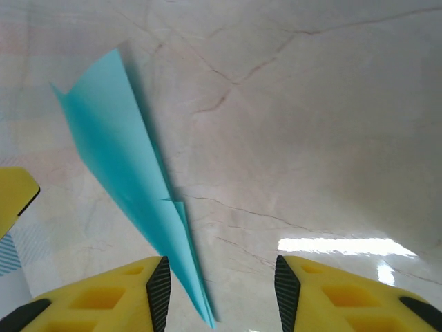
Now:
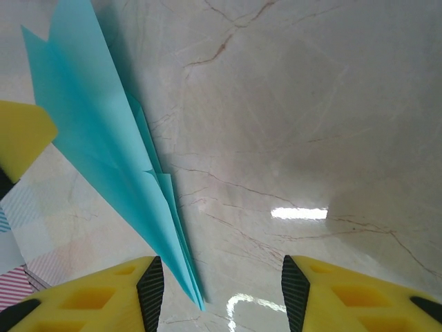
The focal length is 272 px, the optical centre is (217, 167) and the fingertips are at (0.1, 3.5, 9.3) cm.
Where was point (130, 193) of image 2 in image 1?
[146, 221]
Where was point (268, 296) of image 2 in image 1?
[271, 307]
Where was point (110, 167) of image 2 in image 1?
[130, 197]
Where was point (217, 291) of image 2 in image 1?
[226, 309]
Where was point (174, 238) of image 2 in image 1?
[187, 257]
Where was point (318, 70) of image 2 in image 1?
[297, 116]
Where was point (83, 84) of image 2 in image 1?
[107, 128]
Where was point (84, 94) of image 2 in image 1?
[108, 136]
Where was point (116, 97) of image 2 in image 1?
[138, 137]
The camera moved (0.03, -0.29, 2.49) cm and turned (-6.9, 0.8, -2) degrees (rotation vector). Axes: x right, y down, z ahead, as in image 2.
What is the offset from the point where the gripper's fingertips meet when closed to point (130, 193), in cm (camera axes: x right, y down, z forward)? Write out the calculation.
Same point in image 1: (146, 221)
Lens distortion: small
With the camera's turn undone = (146, 221) rotated by (6.9, -0.8, 2) degrees = (142, 185)
Disparity in x = 142 - 130 = 12 px
Pixels from centre = 142 - 217 = -75 px
Depth = (focal length · move right - pixels from centre · move ahead) / disparity = (272 · 0.03 - (-75) · 2.49) / 12 = (8.16 - (-186.75)) / 12 = 194.91 / 12 = 16.2 cm
Right of the camera = (x - centre x) · depth / focal length = (130 - 217) · 16.2 / 272 = -5.2 cm
Down from the camera = (y - centre y) · depth / focal length = (193 - 167) · 16.2 / 272 = 1.5 cm
Offset = (right, down, depth) - fingertips = (-5.2, 1.5, 16.2) - (0.1, 3.5, 9.3) = (-5.3, -2.0, 6.9) cm
If I closed now, would that point be between the fingertips? no
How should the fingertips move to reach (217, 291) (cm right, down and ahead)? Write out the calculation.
Same point in image 1: (226, 309)
Lens distortion: small
With the camera's turn undone = (226, 309) rotated by (6.9, -0.8, 2) degrees = (218, 270)
Disparity in y = 270 - 291 = -21 px
Pixels from centre = 270 - 167 = 103 px
Depth = (focal length · move down - pixels from centre · move ahead) / disparity = (272 · (-0.29) - 103 · 2.49) / (-21) = (-78.88 - 256.47) / (-21) = -335.35 / (-21) = 16.0 cm
Right of the camera = (x - centre x) · depth / focal length = (217 - 217) · 16.0 / 272 = 0.0 cm
Down from the camera = (y - centre y) · depth / focal length = (291 - 167) · 16.0 / 272 = 7.3 cm
Offset = (right, down, depth) - fingertips = (0.0, 7.3, 16.0) - (0.1, 3.5, 9.3) = (-0.1, 3.8, 6.7) cm
If I closed now, would that point be between the fingertips? no
